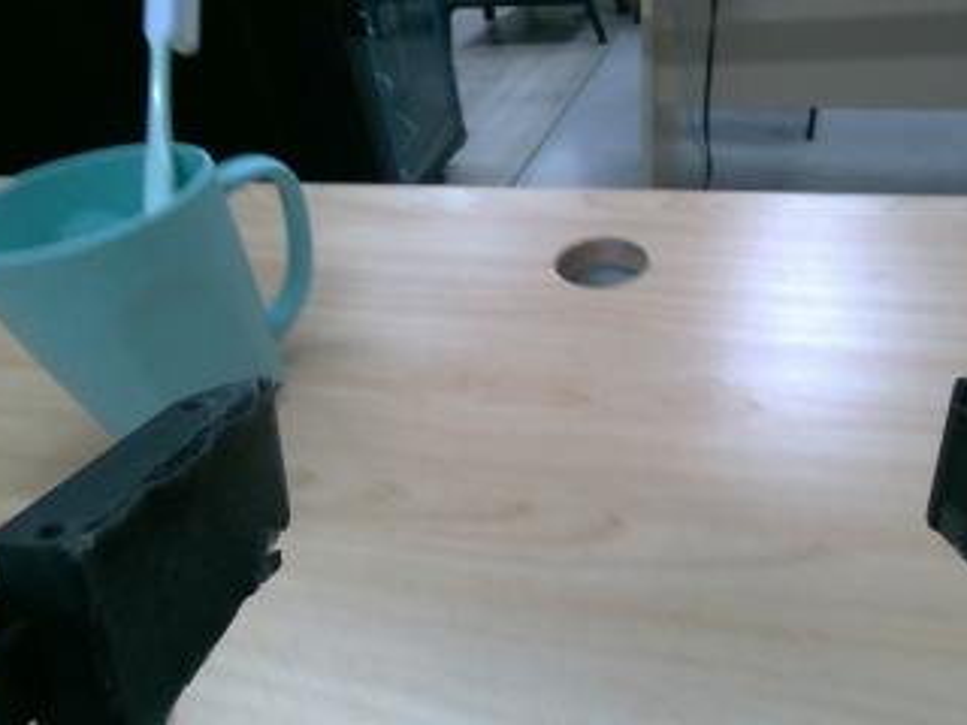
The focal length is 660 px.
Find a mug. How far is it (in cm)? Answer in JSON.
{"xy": [113, 285], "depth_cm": 20.3}
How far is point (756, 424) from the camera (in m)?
0.25
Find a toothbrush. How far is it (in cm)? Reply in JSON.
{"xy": [167, 37], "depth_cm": 24.1}
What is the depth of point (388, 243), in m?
0.39
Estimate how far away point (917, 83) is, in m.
1.19
